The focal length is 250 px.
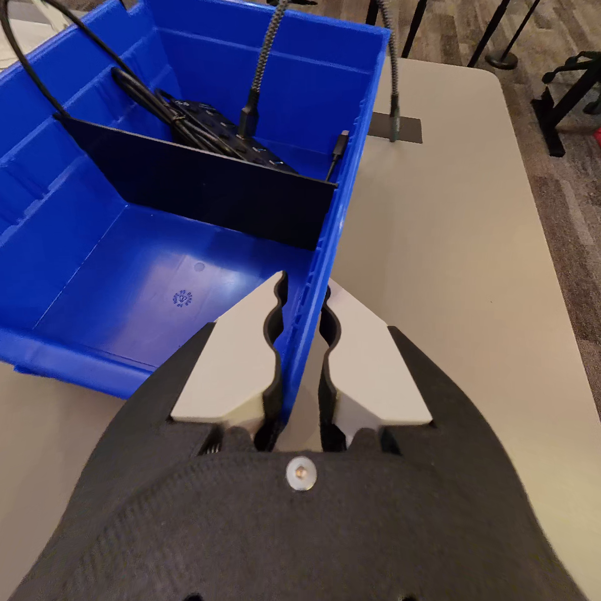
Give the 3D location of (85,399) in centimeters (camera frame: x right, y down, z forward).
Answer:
(-14.7, 6.7, 17.2)

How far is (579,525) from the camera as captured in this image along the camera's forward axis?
6.15 inches

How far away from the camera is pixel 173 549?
4.0cm

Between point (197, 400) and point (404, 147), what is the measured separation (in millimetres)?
343

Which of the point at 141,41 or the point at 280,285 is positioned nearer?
the point at 280,285

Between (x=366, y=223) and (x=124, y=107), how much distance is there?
23.5 centimetres

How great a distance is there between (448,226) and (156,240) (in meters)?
0.28

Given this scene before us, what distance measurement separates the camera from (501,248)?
0.24m

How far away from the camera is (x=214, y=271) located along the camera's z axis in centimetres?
21.2

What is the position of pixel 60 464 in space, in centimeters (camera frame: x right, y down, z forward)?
(-14.9, 10.2, 15.7)

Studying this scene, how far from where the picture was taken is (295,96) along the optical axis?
237 millimetres

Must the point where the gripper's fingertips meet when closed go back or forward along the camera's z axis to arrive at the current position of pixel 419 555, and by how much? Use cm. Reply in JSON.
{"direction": "back", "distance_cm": 11.2}

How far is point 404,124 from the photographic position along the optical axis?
314 millimetres

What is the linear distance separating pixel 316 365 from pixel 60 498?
174 millimetres

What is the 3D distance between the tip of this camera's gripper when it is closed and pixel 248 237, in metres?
0.10

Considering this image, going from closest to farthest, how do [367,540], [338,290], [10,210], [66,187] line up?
[367,540] → [338,290] → [10,210] → [66,187]

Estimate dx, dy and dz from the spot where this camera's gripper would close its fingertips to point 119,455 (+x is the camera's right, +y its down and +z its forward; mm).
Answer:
(-41, 49, -97)

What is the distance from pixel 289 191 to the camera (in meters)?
0.17

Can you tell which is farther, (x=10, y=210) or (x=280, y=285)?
(x=10, y=210)

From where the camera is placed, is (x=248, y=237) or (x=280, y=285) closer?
(x=280, y=285)

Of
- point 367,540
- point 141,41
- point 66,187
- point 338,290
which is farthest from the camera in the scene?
point 141,41

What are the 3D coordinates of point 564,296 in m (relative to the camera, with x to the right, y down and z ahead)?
(1.199, -0.016, 1.145)

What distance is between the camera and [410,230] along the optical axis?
24.6 centimetres

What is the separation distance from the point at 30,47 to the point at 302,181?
461 mm

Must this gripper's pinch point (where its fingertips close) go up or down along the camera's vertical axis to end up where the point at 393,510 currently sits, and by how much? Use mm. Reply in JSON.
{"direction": "down", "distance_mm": 52}

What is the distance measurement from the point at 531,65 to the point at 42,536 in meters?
3.37

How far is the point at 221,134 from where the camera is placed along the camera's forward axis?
8.67 inches
